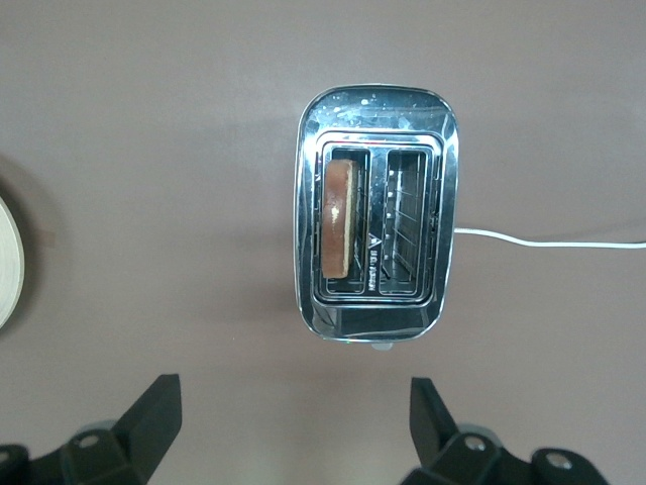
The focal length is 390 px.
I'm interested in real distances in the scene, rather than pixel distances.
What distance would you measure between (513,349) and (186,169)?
55.4 cm

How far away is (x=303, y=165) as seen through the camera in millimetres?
362

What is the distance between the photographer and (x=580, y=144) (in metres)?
0.54

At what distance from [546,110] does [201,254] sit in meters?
0.52

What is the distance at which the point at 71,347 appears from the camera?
22.89 inches

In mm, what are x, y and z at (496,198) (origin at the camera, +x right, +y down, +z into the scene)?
(243, -65, 556)

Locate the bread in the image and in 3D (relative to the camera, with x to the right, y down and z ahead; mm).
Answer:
[341, 217], at (14, -23, 346)

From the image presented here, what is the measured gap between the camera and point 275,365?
0.59 m

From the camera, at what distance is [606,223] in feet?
1.85

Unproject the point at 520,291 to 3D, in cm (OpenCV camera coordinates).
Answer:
(29.1, 7.1, 58.2)

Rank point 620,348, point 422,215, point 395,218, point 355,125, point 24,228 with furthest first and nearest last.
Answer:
point 620,348, point 24,228, point 395,218, point 422,215, point 355,125

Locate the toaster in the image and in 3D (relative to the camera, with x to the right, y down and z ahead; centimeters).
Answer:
(377, 212), at (4.9, -3.0, 37.2)

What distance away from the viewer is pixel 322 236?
361 mm

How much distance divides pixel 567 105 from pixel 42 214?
0.75 m

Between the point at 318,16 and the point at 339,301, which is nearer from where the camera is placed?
the point at 339,301

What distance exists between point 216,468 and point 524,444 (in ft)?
1.65

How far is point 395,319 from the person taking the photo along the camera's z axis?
393 mm

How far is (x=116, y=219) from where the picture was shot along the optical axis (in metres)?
0.55

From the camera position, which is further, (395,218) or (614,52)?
(614,52)

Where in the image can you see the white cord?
(550,244)
